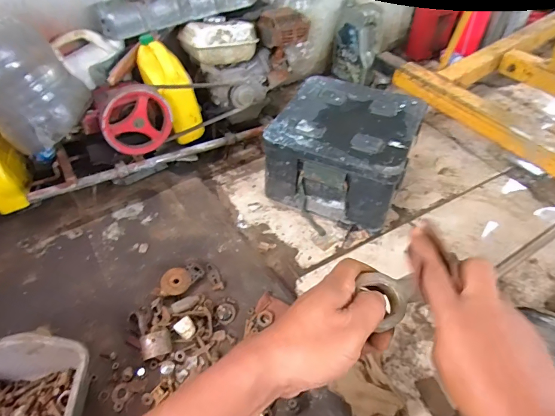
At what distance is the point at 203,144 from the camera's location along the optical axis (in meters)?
1.12

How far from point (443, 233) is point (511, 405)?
81.1 cm

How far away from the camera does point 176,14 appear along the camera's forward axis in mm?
971

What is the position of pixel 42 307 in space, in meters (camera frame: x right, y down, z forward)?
(-0.537, 0.226, 0.843)

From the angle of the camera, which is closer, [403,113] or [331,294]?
[331,294]

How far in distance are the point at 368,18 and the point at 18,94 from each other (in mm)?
1054

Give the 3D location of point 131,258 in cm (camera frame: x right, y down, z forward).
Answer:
(-37.0, 12.6, 94.0)

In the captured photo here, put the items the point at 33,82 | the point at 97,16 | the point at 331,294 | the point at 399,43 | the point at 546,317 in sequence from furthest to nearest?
the point at 399,43 → the point at 97,16 → the point at 33,82 → the point at 546,317 → the point at 331,294

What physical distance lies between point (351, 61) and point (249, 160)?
0.56 m

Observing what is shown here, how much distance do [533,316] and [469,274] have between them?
1.507 ft

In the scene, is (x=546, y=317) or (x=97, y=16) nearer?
(x=546, y=317)

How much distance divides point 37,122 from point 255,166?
0.61 metres

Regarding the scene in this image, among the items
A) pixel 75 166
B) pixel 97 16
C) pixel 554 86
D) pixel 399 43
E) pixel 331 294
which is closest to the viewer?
pixel 331 294

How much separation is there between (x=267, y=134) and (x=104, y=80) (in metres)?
0.49

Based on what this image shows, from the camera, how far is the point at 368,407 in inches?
27.50

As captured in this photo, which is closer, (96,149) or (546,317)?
(546,317)

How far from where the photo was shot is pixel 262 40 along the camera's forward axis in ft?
3.40

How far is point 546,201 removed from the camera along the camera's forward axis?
111.3cm

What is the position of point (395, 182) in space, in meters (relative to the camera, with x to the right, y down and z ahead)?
(0.277, -0.062, 0.906)

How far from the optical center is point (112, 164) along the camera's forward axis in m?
1.00

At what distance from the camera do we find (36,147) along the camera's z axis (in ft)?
3.09

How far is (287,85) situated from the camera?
56.87 inches

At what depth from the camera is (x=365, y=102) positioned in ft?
3.45
